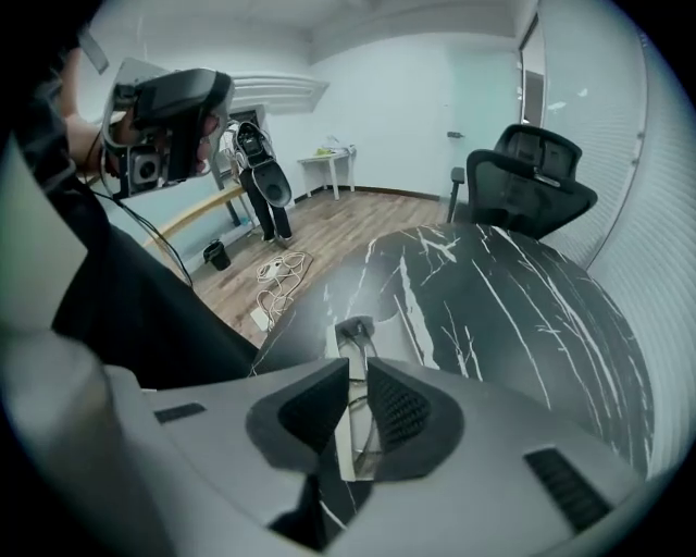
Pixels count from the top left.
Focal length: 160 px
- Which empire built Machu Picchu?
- The Inca Empire
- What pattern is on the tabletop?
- White marble-like veins
- What's the depth to the point at (297, 190)?
- 9.0 ft
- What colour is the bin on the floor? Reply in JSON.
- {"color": "black"}
- Can you measure the spot near (386, 347) to the point at (338, 273)?
- 0.5 ft
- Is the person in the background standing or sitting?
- The person in the background is standing.
- Quick one: how much further out is the point at (310, 126) than the spot near (386, 347)?
- 7.2 ft
- the point at (427, 166) further from lens than the point at (263, 163)
- Yes
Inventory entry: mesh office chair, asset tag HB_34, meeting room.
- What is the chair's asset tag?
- HB_34
